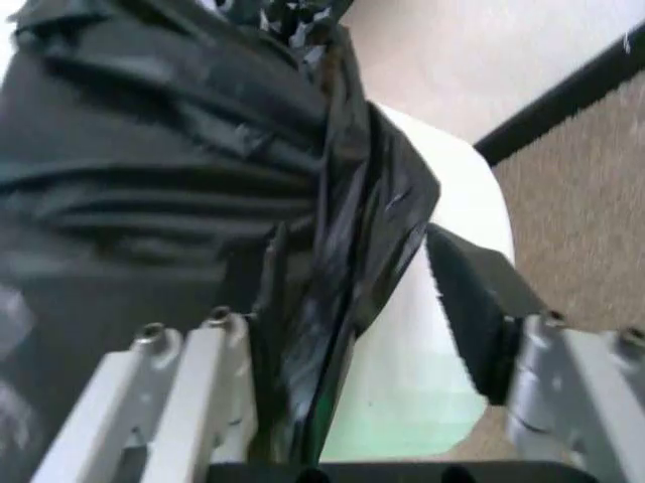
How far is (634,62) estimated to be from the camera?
1.391 feet

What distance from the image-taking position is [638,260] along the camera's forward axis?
36.9 centimetres

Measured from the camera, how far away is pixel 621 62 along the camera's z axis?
428 millimetres

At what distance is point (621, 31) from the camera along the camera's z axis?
408mm

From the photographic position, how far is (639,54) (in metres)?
0.418

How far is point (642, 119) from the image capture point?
41.1cm

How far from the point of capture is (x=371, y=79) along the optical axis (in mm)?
516

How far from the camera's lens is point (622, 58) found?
425 mm
